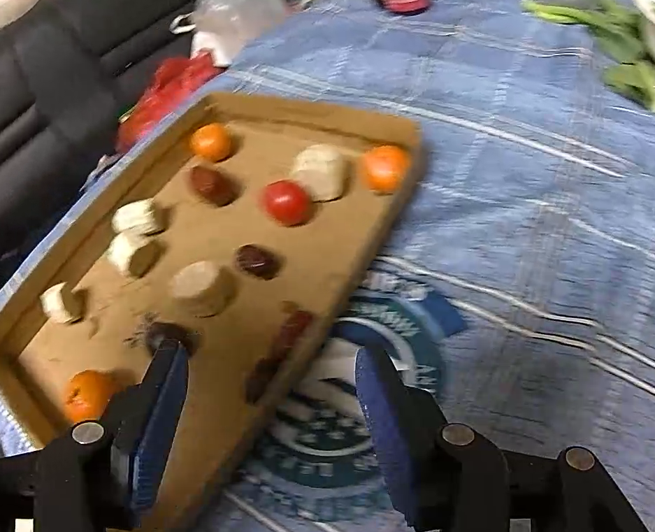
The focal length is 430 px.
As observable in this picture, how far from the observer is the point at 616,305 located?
0.213 m

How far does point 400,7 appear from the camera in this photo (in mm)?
429

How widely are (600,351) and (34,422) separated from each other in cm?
33.3

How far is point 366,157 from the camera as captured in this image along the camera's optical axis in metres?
0.284

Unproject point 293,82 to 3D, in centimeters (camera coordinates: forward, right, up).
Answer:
(38.9, -3.0, 17.7)

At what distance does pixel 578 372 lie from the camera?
19.9 cm

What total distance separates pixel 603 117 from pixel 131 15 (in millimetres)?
1079

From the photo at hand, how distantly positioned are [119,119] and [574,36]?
100.8 centimetres

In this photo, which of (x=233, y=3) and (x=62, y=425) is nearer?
(x=62, y=425)

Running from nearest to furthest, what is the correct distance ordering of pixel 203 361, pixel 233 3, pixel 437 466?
1. pixel 437 466
2. pixel 203 361
3. pixel 233 3

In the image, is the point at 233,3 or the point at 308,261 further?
the point at 233,3

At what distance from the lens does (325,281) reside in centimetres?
26.2

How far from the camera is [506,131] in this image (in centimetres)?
30.2

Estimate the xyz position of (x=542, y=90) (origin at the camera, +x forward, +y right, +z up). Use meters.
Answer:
(0.316, 0.191, 0.145)

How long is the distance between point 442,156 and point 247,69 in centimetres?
23.8

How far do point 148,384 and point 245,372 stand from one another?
0.494ft

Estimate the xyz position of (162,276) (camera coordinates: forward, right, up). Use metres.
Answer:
(0.284, -0.114, -0.008)

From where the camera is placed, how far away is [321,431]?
215 mm

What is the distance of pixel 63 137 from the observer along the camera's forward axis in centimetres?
90.2

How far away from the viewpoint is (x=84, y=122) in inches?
36.05

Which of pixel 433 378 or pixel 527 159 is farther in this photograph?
pixel 527 159

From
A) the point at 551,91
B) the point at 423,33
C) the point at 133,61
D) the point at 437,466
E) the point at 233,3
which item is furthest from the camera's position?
the point at 133,61

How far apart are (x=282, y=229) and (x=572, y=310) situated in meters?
0.194
